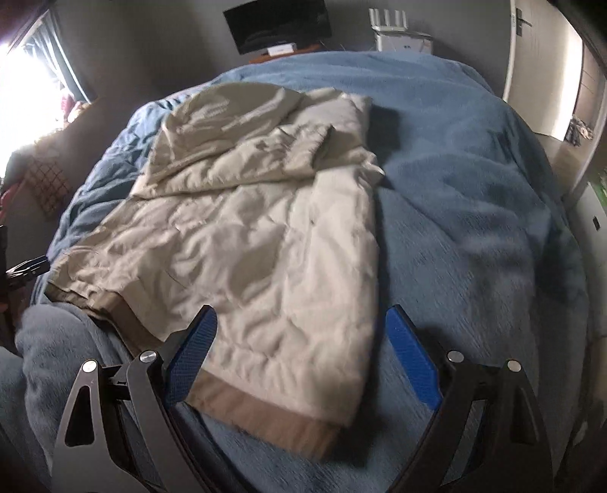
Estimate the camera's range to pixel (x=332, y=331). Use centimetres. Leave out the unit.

14.0

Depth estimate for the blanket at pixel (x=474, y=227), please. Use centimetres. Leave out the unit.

15.8

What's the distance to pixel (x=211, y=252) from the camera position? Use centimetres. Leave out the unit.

24.1

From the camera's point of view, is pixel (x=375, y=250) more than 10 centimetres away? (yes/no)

yes

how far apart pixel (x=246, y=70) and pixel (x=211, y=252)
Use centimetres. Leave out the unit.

83.8

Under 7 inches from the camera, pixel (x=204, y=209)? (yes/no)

no

